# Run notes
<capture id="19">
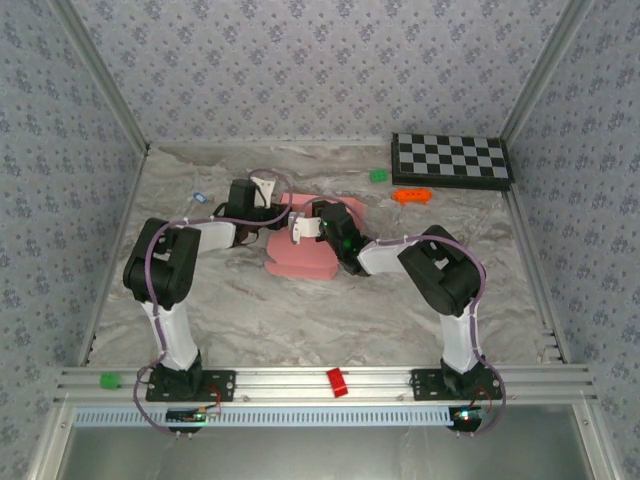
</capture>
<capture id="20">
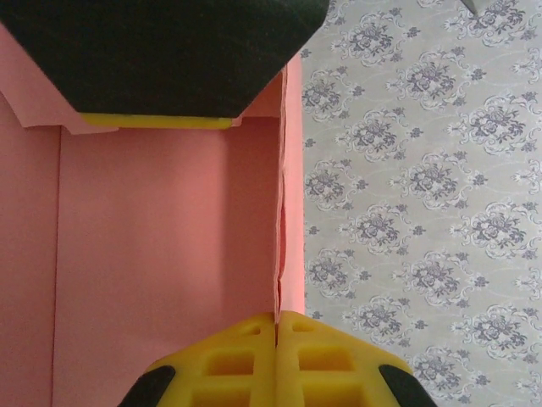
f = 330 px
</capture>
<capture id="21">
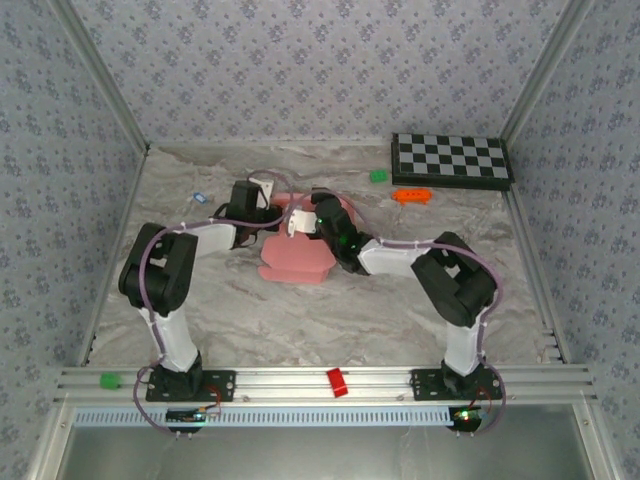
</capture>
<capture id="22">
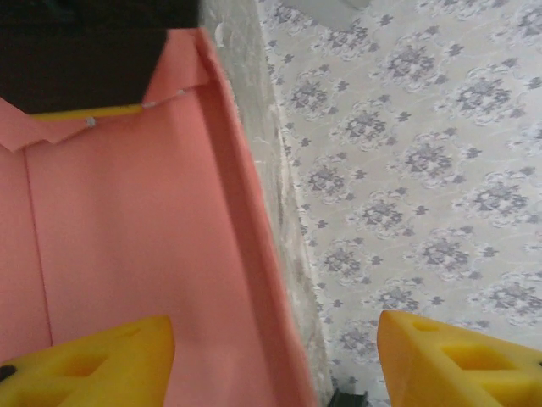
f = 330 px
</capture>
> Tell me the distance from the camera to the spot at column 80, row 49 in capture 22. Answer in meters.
0.086 meters.
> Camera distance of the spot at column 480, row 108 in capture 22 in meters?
0.364 meters.
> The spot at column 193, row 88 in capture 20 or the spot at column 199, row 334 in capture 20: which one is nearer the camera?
The spot at column 193, row 88 in capture 20.
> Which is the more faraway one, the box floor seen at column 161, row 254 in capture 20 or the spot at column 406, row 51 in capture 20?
The spot at column 406, row 51 in capture 20.
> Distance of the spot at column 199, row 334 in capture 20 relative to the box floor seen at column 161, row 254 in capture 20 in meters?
0.033 meters.
